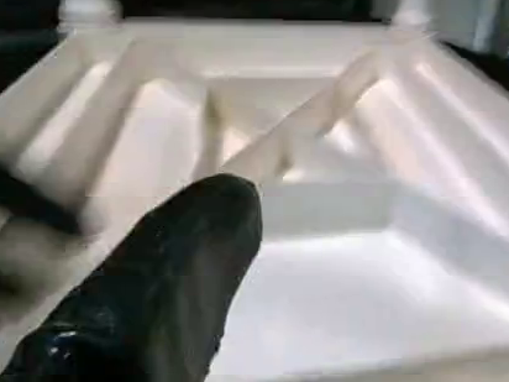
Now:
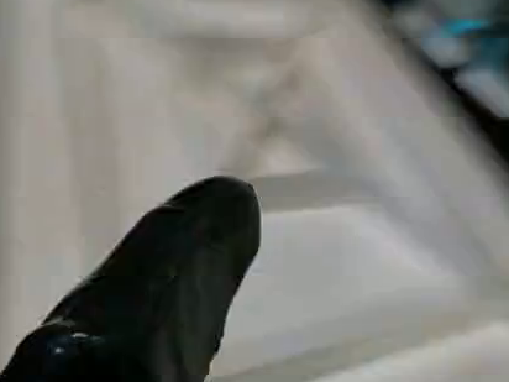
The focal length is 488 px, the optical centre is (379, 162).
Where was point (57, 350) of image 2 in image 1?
on the gripper
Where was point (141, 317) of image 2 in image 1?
on the gripper
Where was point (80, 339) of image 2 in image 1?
on the gripper
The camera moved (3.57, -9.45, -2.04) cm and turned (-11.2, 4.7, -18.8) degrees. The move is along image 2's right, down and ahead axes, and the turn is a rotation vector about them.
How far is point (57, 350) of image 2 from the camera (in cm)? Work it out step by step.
Same point in image 1: it moves with the camera, so can't triangulate
Depth by eye: about 5.3 cm
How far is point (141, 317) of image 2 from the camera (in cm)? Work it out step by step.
Same point in image 1: it moves with the camera, so can't triangulate
Depth by eye: about 6.0 cm
